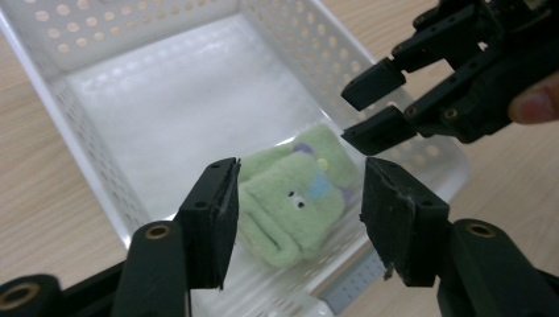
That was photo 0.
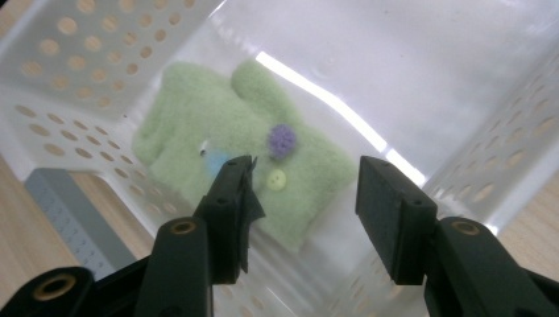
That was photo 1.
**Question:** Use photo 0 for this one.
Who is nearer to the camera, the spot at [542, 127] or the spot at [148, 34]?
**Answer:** The spot at [148, 34] is nearer.

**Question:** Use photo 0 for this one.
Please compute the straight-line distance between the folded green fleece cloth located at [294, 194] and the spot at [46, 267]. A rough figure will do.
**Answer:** Best guess: 18 cm.

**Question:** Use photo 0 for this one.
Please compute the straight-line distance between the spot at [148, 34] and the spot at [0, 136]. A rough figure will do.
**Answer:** About 15 cm.

